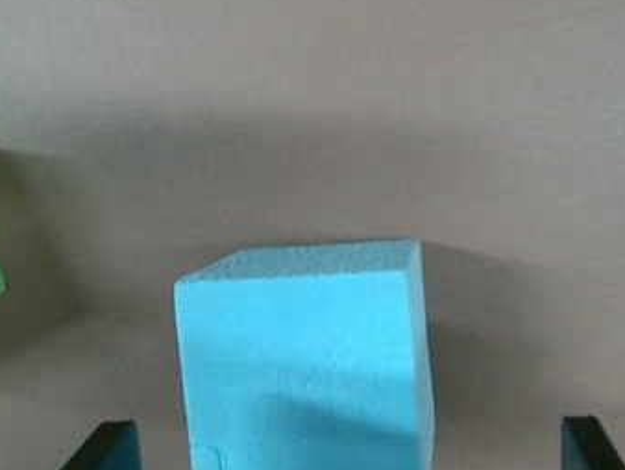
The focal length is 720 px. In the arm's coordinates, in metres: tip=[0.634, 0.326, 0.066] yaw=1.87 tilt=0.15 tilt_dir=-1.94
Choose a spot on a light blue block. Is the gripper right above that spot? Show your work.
Light blue block: at (304, 341)
Where the gripper would land: (359, 414)
Error right in the picture ~ -0.012 m
Error up in the picture ~ 0.017 m
Picture right, in the arm's axes = (cos(yaw), sin(yaw)) = (cos(1.87), sin(1.87)) = (-0.295, 0.956)
Picture up, in the arm's axes = (-sin(yaw), cos(yaw)) = (-0.956, -0.295)
Move = error right * picture right + error up * picture up = -0.012 * (-0.295, 0.956) + 0.017 * (-0.956, -0.295) = (-0.013, -0.016) m
Target = tip + move = (0.634, 0.326) + (-0.013, -0.016) = (0.621, 0.310) m
Length of the move = sqrt((-0.013)**2 + (-0.016)**2) = 0.021 m
Lined up (within 0.02 m)? 0.021 >= 0.02, so no
